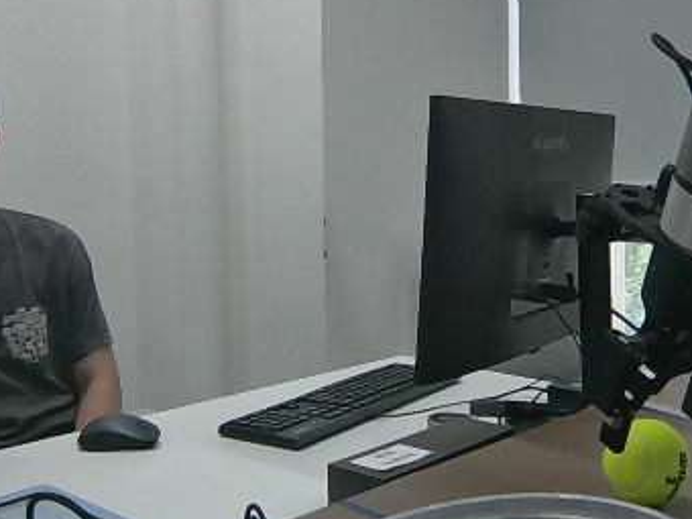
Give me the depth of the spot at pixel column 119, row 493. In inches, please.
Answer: Depth: 44 inches.
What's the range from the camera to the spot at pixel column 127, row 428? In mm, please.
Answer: Its depth is about 1290 millimeters.
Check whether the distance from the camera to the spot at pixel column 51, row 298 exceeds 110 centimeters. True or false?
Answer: True.
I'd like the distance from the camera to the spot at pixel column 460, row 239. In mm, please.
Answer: Estimated at 1044 millimeters.
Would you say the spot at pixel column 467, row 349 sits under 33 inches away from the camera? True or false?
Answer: False.
